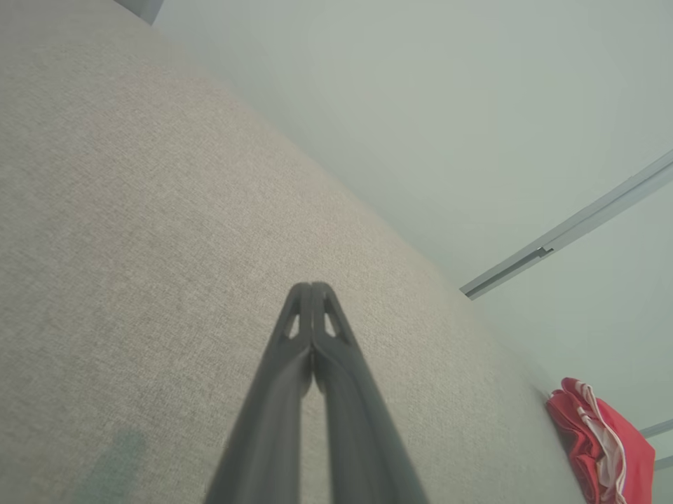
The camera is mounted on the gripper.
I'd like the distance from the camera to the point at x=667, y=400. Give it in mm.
998 mm
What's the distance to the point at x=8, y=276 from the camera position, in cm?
14.2 cm
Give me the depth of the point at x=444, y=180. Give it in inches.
28.4 in
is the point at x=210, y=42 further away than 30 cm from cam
Yep
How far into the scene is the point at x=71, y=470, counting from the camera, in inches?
5.1 in
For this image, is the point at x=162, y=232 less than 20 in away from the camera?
Yep
